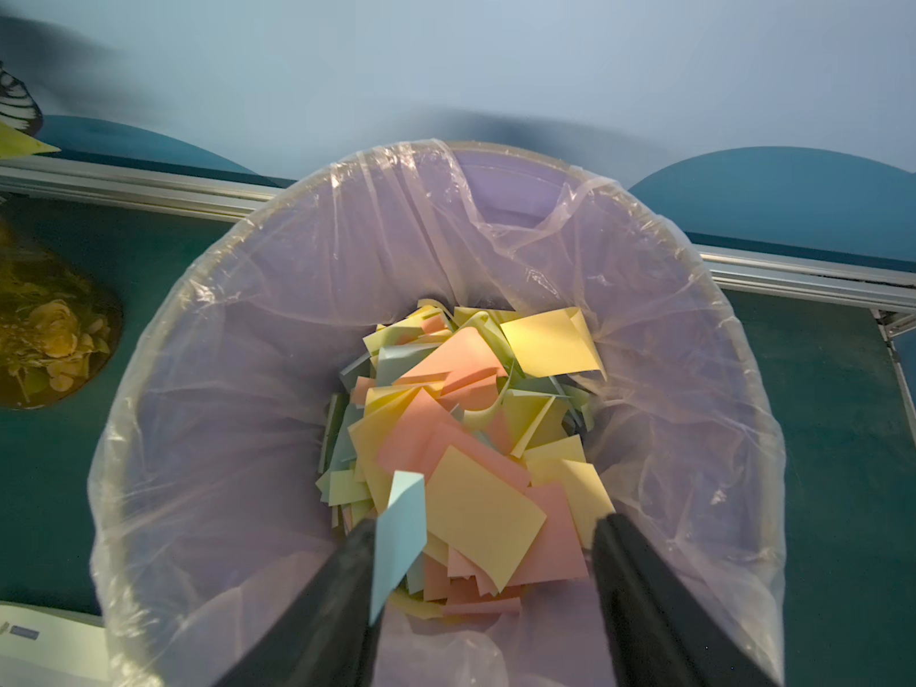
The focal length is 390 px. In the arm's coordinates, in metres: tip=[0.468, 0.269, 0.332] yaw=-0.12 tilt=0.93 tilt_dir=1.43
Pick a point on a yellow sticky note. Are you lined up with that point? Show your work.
Yellow sticky note: pixel (481, 516)
Spot straight below the gripper: (477, 541)
Offset right in the image ≈ 0.003 m
Offset up in the image ≈ 0.012 m
Image right, in the arm's axes = (cos(yaw), sin(yaw)) = (cos(-0.12), sin(-0.12)) = (0.993, -0.120)
Image up, in the arm's axes = (-sin(yaw), cos(yaw)) = (0.120, 0.993)
Move = offset right × image right + offset up × image up = 0.003 × (0.993, -0.120) + 0.012 × (0.120, 0.993) = (0.004, 0.012) m
Target = tip + move = (0.468, 0.269) + (0.004, 0.012) = (0.472, 0.281) m
Length of the move = √(0.004² + 0.012²) = 0.013 m
Lined up (within 0.02 m)? 0.013 < 0.02, so yes
